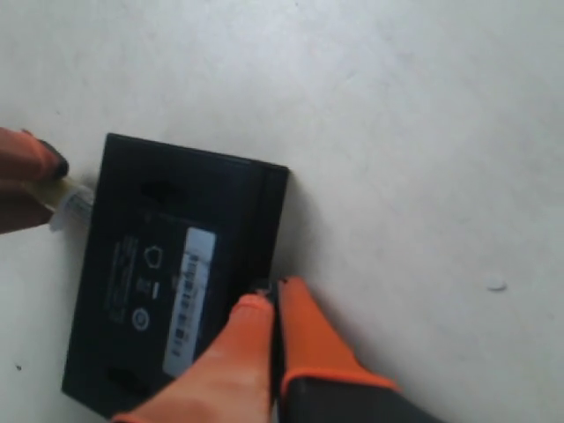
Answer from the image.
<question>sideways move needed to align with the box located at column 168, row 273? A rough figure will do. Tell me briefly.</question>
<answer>3 centimeters left or so.</answer>
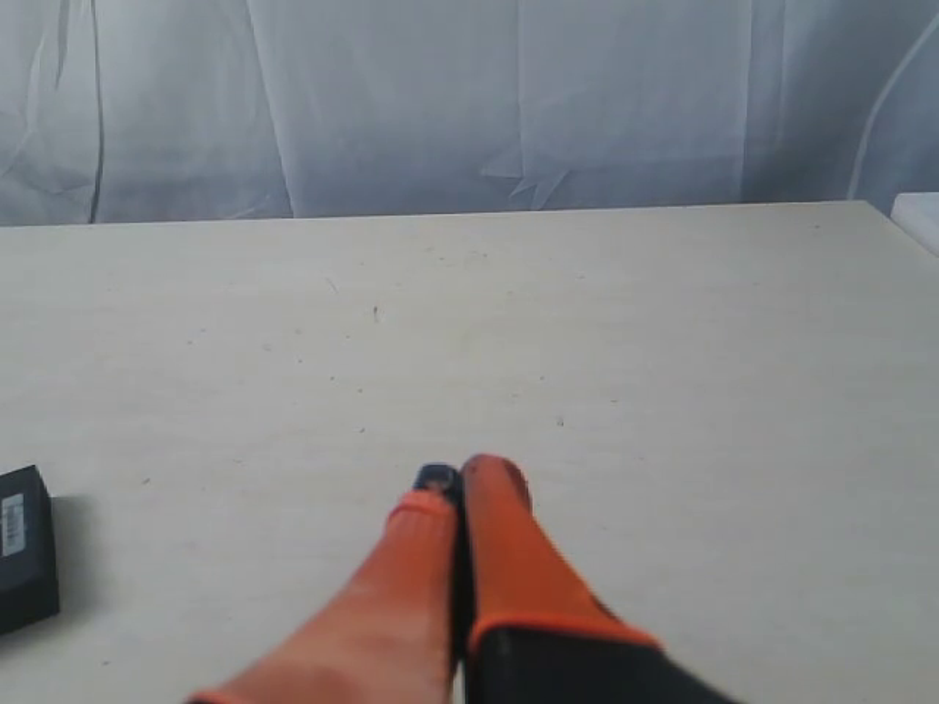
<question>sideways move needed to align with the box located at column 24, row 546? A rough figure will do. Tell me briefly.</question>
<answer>19 centimeters left or so.</answer>
